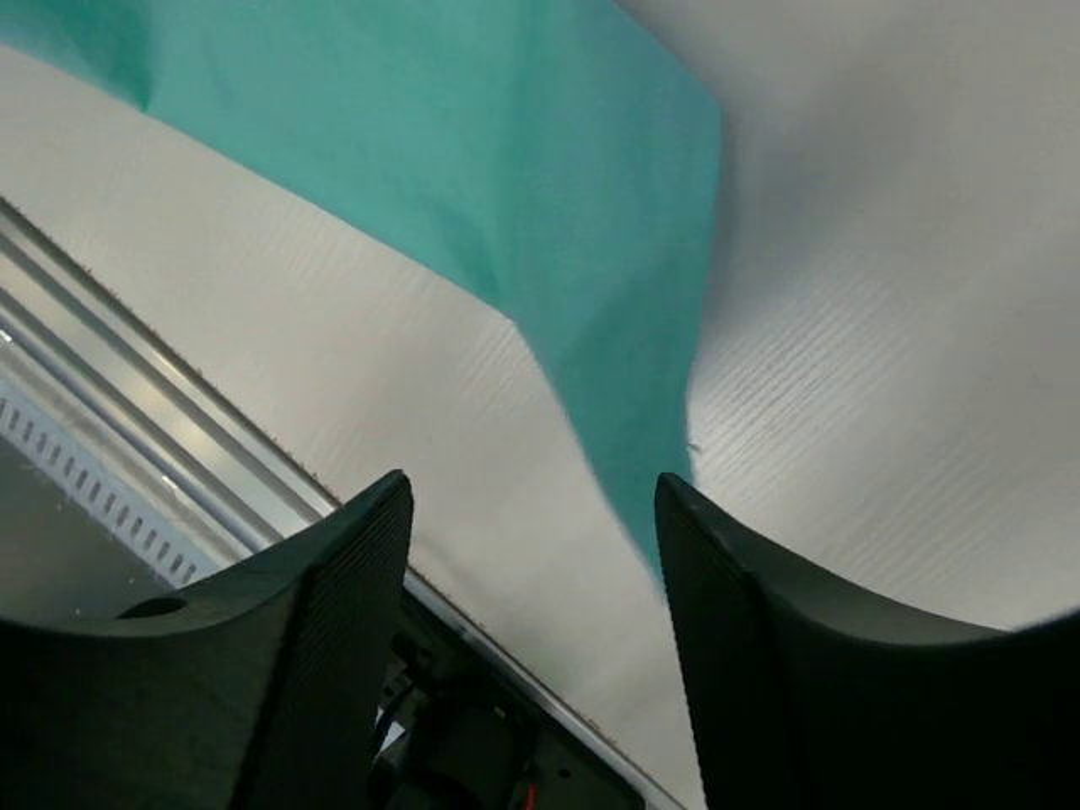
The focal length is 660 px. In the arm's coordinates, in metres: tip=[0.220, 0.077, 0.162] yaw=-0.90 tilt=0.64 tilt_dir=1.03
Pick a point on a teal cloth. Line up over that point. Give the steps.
Teal cloth: at (523, 144)
Going straight down, the gripper lands at: (623, 355)
Offset right in the picture ~ -0.043 m
Offset up in the picture ~ 0.087 m
Picture right, in the arm's axes = (cos(yaw), sin(yaw)) = (cos(-0.90), sin(-0.90)) = (0.622, -0.783)
Picture up, in the arm's axes = (-sin(yaw), cos(yaw)) = (0.783, 0.622)
Move = offset right * picture right + offset up * picture up = -0.043 * (0.622, -0.783) + 0.087 * (0.783, 0.622) = (0.041, 0.088) m
New position = tip + move = (0.220, 0.077) + (0.041, 0.088) = (0.261, 0.165) m
Length of the move = sqrt(0.041**2 + 0.088**2) = 0.097 m
Lined up before moving (within 0.02 m)? 0.097 >= 0.02, so no
